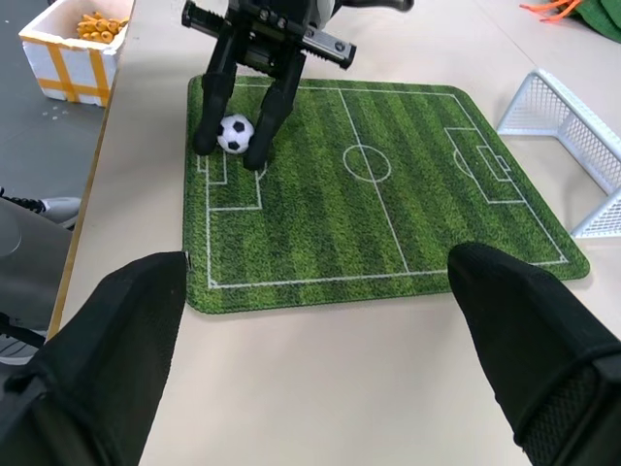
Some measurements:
What depth does the camera see the white box @ (75, 34) at in mm? Return JSON. Answer: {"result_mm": 1310}
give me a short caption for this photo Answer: a robot gets ready for a tiny game of tabletop soccer.
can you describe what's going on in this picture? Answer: a black robot gripper is reaching down around a small ball on a green mat printed like a sports pitch. a little white goal with a net stands past the far end of the mat, all on a pale tabletop. a white container with orange-yellow tape and some orange items in it sits off to the upper left.
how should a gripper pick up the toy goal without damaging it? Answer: gently, by its frame
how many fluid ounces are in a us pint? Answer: 16 fluid ounces
